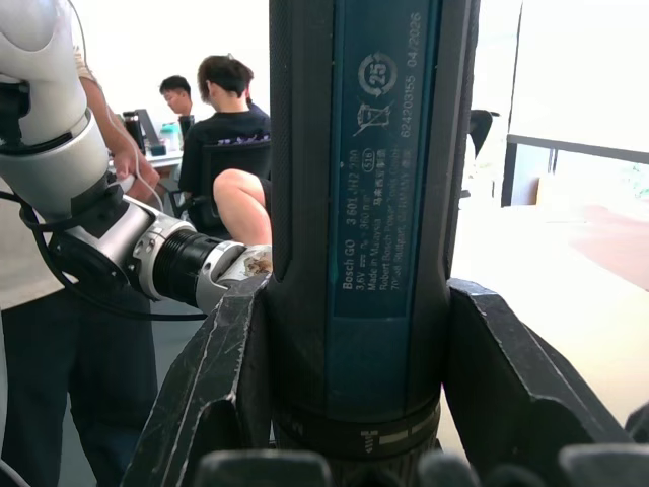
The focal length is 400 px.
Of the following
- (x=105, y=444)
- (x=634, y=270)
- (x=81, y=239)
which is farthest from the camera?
(x=105, y=444)

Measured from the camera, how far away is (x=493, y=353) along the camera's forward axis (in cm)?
6.5

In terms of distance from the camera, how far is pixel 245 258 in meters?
0.291

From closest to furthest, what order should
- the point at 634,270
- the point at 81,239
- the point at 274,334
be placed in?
the point at 274,334 < the point at 81,239 < the point at 634,270

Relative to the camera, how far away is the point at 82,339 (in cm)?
70.7

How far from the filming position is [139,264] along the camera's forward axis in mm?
287

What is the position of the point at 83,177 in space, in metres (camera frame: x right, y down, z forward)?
(-0.159, -0.042, 0.257)

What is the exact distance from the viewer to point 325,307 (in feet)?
0.233

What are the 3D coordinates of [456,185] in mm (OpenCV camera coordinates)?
(22, -10, 68)

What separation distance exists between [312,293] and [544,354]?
0.039 metres

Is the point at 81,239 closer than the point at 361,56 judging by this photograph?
No

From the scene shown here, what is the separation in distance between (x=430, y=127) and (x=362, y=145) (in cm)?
1.1

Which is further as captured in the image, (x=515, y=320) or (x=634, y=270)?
(x=634, y=270)

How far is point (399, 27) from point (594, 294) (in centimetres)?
44.4

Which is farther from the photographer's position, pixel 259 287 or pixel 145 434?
pixel 259 287

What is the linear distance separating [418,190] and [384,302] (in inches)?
0.80

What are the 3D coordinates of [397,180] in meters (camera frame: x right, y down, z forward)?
(0.011, -0.010, 0.064)

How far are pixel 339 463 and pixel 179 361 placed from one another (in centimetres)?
3.7

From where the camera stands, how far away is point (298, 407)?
0.079 m

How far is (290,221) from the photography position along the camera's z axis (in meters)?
0.069

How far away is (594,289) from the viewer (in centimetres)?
41.6

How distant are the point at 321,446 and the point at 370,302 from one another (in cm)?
3.1

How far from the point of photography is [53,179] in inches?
9.58
